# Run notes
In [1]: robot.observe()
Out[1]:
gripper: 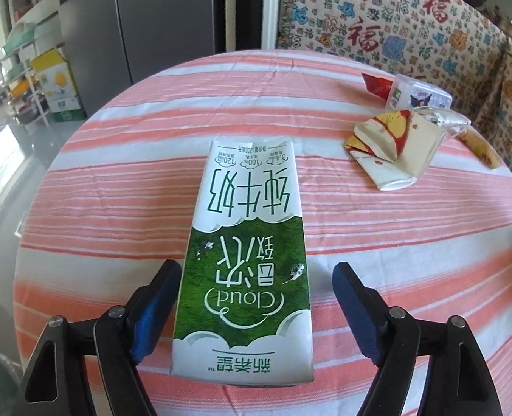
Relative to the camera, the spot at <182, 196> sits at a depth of 15.5 centimeters.
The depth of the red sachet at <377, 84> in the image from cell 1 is 24.6 centimeters.
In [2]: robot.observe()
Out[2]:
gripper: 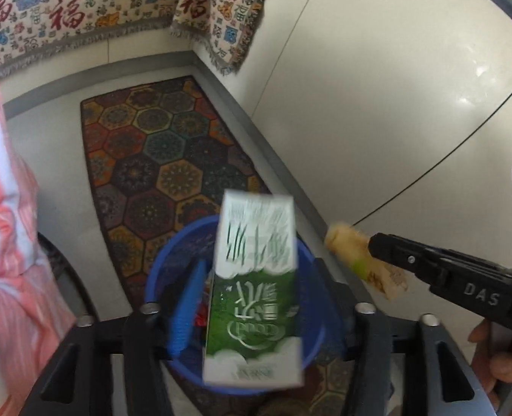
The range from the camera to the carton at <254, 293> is 10.1 centimeters.
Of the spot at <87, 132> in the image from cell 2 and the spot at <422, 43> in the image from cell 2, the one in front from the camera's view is the spot at <422, 43> in the image from cell 2.
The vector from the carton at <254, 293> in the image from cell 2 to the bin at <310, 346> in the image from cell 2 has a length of 25.4 centimeters.
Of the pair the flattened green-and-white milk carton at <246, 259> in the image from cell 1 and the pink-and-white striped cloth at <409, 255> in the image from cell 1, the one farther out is the pink-and-white striped cloth.
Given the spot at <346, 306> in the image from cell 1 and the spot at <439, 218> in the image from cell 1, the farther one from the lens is the spot at <439, 218> in the image from cell 1.
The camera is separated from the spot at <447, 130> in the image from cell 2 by 27.2 centimeters.
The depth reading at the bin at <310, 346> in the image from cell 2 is 28.4 centimeters.
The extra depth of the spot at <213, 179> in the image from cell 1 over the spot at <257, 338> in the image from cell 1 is 4.4 centimeters.
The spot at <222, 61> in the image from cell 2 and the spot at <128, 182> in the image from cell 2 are 45.2 centimeters apart.
